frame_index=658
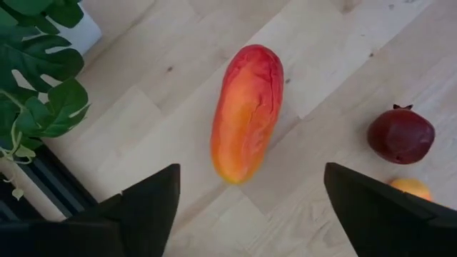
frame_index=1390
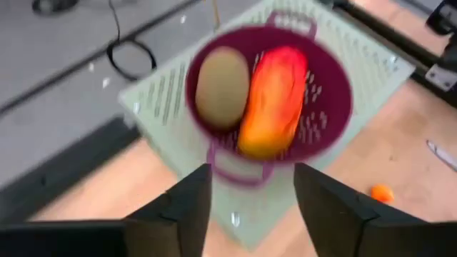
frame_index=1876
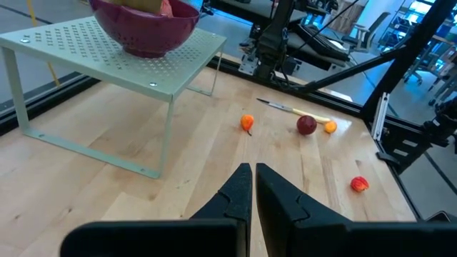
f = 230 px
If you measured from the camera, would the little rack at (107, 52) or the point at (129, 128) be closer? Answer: The little rack at (107, 52)
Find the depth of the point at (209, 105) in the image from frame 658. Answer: Around 23.1 centimeters
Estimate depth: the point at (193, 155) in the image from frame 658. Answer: Around 23.4 centimeters
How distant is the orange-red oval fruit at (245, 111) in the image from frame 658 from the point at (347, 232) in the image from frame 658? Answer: Around 10.7 centimeters
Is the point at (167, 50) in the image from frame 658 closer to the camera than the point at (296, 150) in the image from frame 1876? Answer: Yes
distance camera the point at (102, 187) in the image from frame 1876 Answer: Around 32.7 centimeters
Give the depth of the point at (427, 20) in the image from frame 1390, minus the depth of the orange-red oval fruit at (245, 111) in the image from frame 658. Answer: 16.5 centimeters
